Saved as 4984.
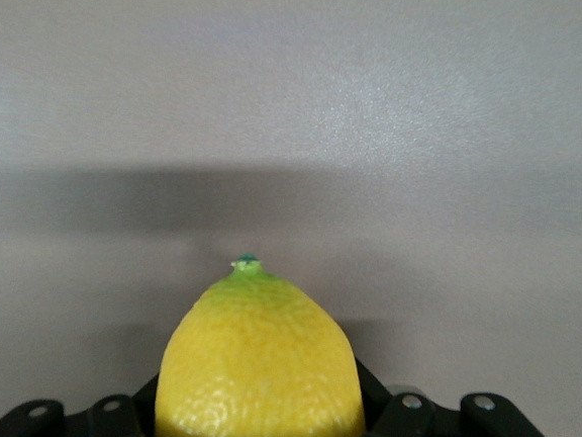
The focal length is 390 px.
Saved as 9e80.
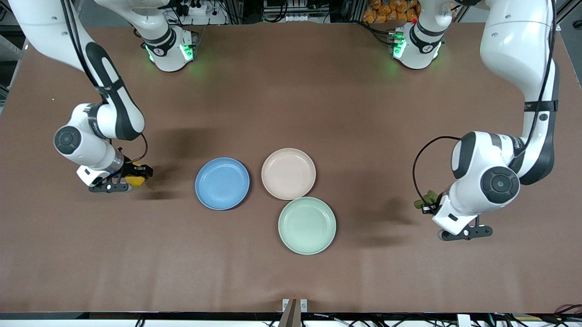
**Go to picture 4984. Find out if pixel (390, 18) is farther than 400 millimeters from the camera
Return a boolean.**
false

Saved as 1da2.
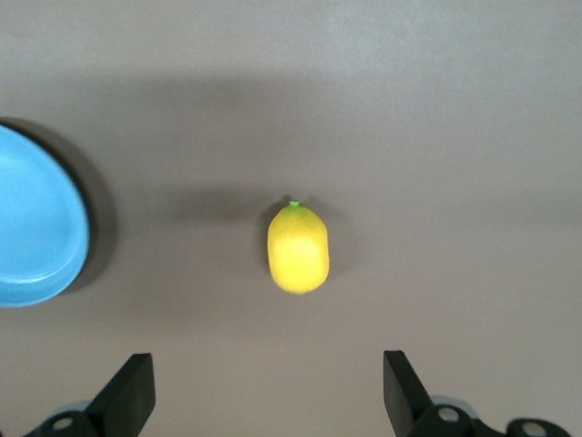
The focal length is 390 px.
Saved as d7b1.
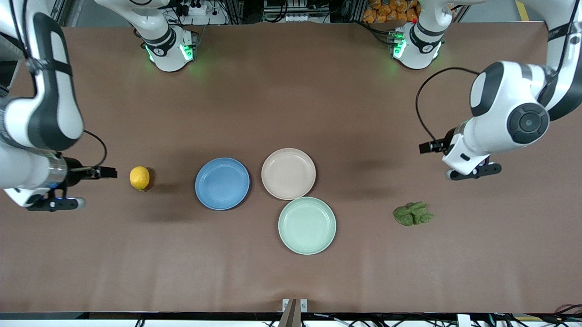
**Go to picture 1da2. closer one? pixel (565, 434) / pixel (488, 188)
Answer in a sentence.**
In the comparison between pixel (565, 434) and pixel (488, 188), the closer to the camera is pixel (565, 434).

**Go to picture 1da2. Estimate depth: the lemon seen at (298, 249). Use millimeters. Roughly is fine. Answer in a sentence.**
The z-distance from the camera to the lemon seen at (298, 249) is 349 millimeters.

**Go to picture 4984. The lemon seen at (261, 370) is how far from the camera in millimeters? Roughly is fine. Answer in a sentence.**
The estimated depth of the lemon seen at (261, 370) from the camera is 93 millimeters.

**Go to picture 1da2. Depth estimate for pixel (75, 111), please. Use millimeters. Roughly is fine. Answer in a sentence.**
Pixel (75, 111) has a depth from the camera of 372 millimeters.

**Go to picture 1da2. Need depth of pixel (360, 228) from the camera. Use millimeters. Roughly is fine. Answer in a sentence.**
The distance between the lens and pixel (360, 228) is 406 millimeters.

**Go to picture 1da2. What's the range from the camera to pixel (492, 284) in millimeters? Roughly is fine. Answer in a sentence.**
Pixel (492, 284) appears at a camera distance of 425 millimeters.

